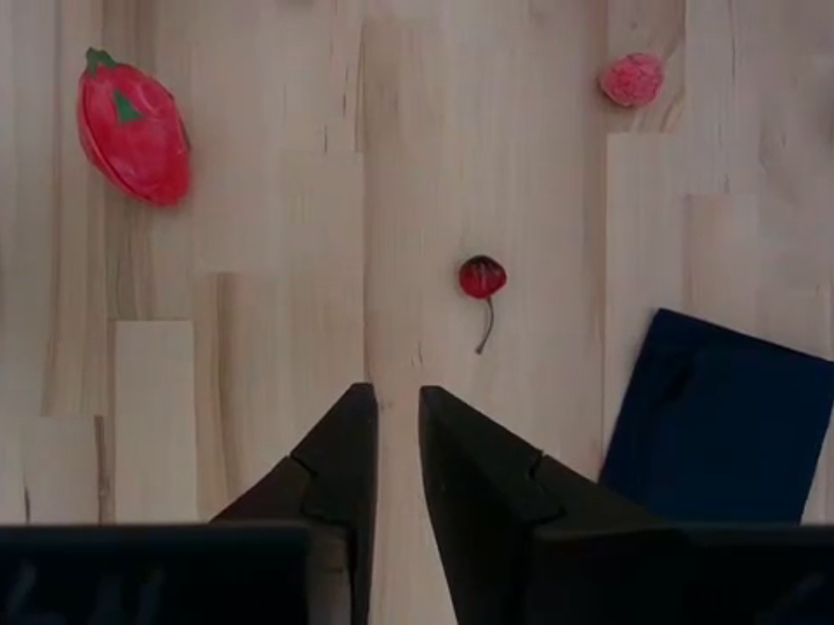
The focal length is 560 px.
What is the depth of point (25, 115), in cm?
29.6
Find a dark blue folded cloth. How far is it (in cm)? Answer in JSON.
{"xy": [723, 417], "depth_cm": 31.4}
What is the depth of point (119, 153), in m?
0.260
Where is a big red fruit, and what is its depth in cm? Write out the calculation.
Location: (136, 129)
Edge pixels: (134, 66), (134, 197)
Size in the image = 197 − 66 = 131 px
Real size ≈ 6.0 cm
Depth = focal length × real size / size in the image = 560 × 6.0 / 131 = 25.6 cm
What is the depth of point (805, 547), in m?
0.035
